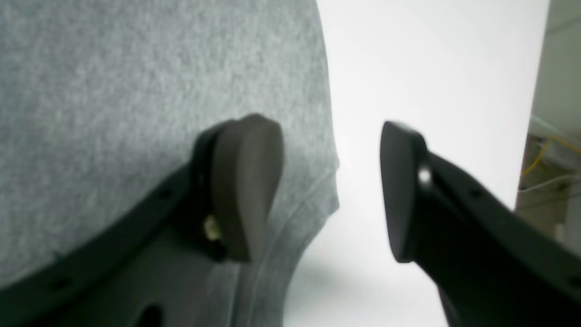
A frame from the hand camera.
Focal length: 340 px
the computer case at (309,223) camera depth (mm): not in frame
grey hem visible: yep
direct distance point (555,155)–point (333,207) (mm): 1461
